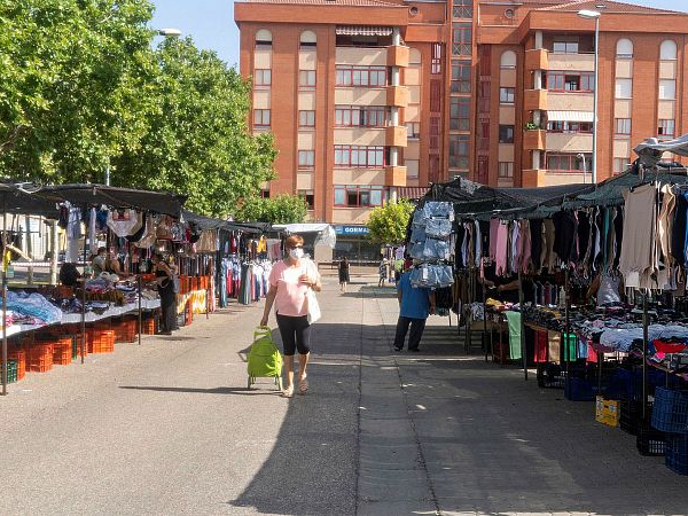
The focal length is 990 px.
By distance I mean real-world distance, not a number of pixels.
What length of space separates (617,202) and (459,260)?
8.62 m

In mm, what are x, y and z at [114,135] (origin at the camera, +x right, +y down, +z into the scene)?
(-6006, -3193, 26023)

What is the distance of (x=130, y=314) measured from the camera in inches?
850

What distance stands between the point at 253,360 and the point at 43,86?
12952mm

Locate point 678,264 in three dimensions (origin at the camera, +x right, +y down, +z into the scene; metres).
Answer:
(2.68, 0.05, 7.81)

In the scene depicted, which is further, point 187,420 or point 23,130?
point 23,130

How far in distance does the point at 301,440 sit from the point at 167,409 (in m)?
2.34

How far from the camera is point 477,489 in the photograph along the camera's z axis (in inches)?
310

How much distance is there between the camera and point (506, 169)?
72976 mm

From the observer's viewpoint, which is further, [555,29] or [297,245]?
[555,29]

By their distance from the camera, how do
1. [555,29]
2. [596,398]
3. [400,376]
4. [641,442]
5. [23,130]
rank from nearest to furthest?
[641,442] → [596,398] → [400,376] → [23,130] → [555,29]

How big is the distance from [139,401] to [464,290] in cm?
894

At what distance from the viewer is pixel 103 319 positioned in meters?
19.4

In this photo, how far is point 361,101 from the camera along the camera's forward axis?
232ft

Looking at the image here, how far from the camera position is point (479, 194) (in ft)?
55.8

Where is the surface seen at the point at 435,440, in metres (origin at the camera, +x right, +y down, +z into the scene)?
(0.92, 1.84, 9.89)

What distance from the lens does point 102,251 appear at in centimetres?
2192

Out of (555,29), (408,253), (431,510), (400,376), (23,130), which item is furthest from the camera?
(555,29)

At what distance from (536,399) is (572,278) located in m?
4.70

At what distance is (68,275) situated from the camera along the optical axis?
20.0m

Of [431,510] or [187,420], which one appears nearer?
[431,510]

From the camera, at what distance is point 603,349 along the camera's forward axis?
11.1 meters

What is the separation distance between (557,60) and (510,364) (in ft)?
184
